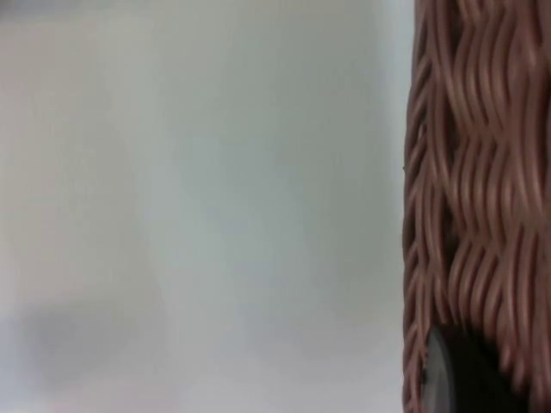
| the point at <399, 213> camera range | 320 mm. |
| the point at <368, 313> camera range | 314 mm. |
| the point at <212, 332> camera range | 270 mm. |
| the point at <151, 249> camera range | 255 mm. |
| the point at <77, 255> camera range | 240 mm. |
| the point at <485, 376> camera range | 90 mm. |
